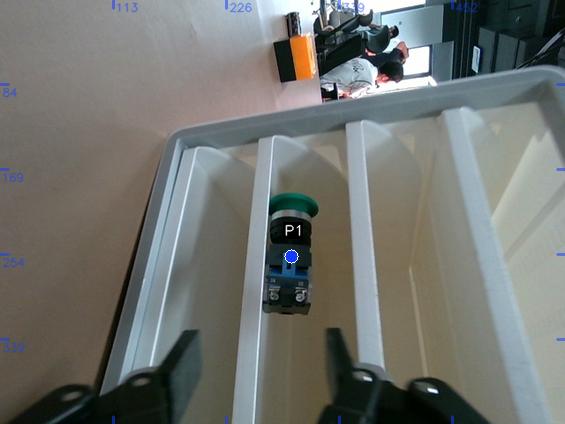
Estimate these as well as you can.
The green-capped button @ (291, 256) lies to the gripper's right.
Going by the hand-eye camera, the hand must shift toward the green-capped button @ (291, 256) up.
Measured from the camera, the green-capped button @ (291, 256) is 21 cm away.
